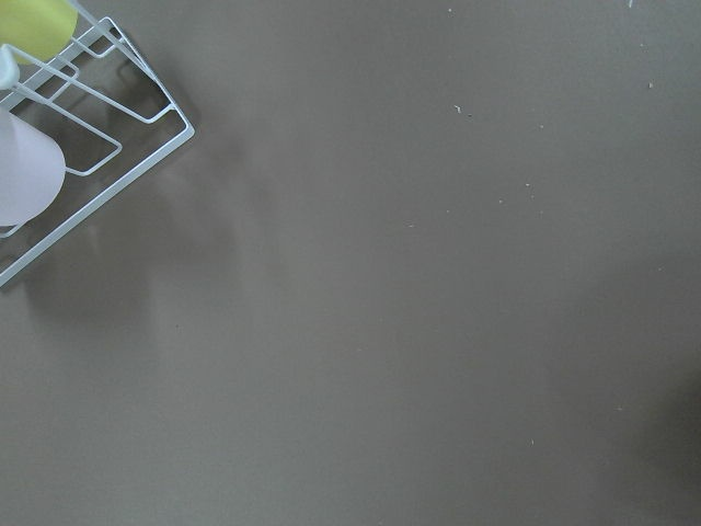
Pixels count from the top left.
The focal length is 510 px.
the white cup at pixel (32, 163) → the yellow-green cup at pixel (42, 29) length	97 millimeters.
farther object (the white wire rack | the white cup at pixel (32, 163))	The white wire rack.
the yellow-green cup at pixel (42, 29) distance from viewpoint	351 millimeters.
